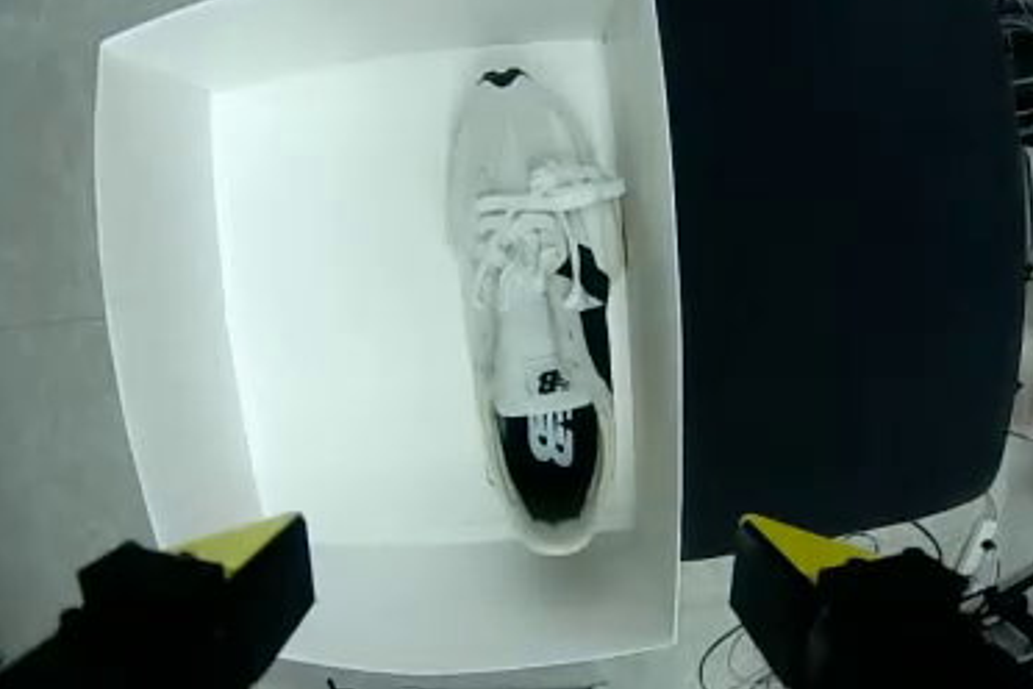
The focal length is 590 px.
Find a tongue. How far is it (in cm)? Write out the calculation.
Pixel: (531, 387)
Endpoints: (517, 300), (545, 413)
Span in pixels = √((545 − 517)² + (413 − 300)²) = 116 px
True span ≈ 6.3 cm
Distance from the camera = focal length × true span / span in pixels = 590 × 6.3 / 116 = 32.0 cm
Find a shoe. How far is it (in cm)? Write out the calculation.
Pixel: (531, 195)
Endpoints: (467, 312), (606, 312)
Span in pixels = 606 − 467 = 139 px
True span ≈ 8.2 cm
Distance from the camera = focal length × true span / span in pixels = 590 × 8.2 / 139 = 34.8 cm
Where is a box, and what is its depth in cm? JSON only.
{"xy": [284, 293], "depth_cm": 40.3}
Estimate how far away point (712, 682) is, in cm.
129.0
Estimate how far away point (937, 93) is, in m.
0.373
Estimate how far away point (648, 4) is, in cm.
24.8
